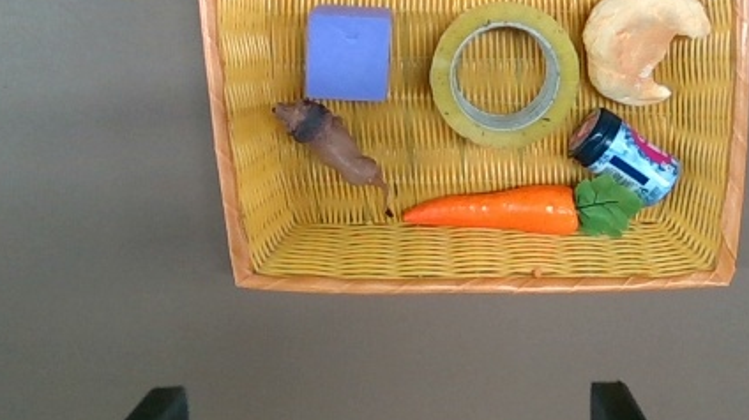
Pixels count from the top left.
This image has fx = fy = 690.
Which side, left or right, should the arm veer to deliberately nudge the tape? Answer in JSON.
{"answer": "right"}
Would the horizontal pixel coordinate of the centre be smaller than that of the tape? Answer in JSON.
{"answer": "yes"}
